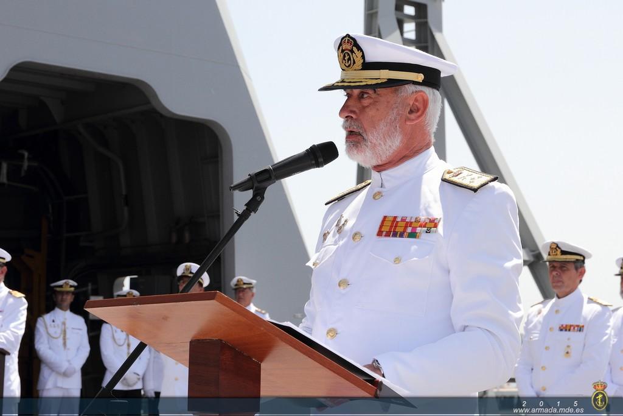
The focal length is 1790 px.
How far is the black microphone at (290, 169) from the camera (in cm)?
434.0
